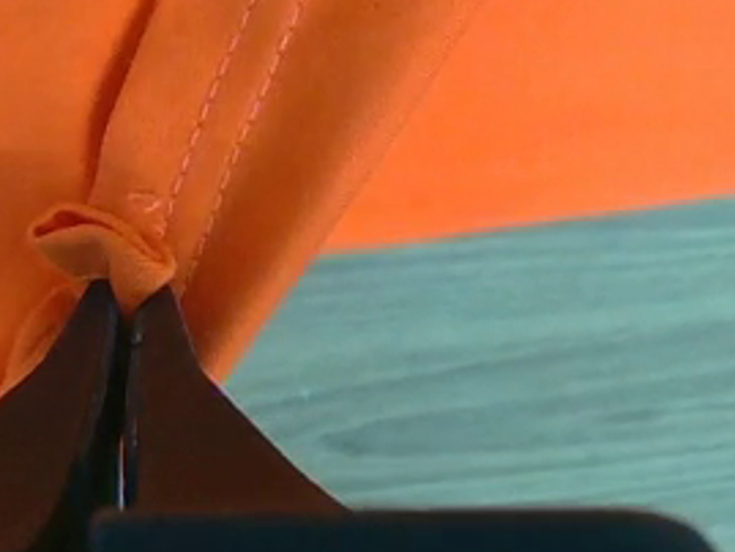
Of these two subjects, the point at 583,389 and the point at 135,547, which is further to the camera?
the point at 583,389

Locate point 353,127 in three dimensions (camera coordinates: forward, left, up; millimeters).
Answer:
(178, 2, 25)

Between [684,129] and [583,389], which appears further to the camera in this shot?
[583,389]

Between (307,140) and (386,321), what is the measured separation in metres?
0.074

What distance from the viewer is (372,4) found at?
0.173 meters

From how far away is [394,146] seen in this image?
0.210 m

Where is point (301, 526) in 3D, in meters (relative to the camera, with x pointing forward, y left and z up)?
(0.035, 0.002, -0.008)

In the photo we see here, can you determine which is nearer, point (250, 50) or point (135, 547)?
point (135, 547)

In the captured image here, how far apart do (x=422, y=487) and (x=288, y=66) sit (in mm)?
141

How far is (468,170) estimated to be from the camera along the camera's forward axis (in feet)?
0.722

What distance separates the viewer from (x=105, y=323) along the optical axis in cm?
11.9

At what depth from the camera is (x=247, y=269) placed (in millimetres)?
182

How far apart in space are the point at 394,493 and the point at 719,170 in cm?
10.9

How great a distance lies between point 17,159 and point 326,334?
0.288 feet

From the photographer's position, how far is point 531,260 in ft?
0.802

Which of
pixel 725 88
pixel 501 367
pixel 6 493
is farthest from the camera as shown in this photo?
pixel 501 367

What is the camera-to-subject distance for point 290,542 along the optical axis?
0.112 ft

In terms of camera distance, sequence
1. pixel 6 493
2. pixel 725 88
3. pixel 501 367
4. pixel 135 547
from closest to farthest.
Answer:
pixel 135 547, pixel 6 493, pixel 725 88, pixel 501 367

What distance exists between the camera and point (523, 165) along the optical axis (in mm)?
224

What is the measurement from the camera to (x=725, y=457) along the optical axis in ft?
1.016

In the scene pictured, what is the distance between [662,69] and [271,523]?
20.0cm

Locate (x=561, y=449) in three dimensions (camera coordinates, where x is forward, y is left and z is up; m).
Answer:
(0.287, -0.047, -0.043)

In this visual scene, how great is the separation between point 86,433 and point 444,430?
0.186m
